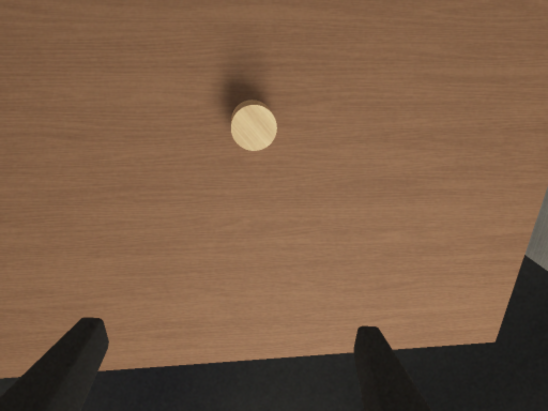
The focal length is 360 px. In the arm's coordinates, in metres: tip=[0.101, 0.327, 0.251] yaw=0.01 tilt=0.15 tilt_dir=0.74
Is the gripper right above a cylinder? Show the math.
Cylinder: at (253, 125)
Spot straight below the gripper: (231, 138)
Offset right in the picture ≈ 0.017 m
Offset up in the picture ≈ 0.017 m
Picture right, in the arm's axes = (cos(yaw), sin(yaw)) = (cos(0.01), sin(0.01)) = (1.000, 0.010)
Picture up, in the arm's axes = (-sin(yaw), cos(yaw)) = (-0.010, 1.000)
Move = offset right × picture right + offset up × picture up = 0.017 × (1.000, 0.010) + 0.017 × (-0.010, 1.000) = (0.017, 0.017) m
Target = tip + move = (0.101, 0.327) + (0.017, 0.017) = (0.118, 0.344) m
Length of the move = √(0.017² + 0.017²) = 0.024 m
Lined up (within 0.02 m)? 0.024 ≥ 0.02, so no
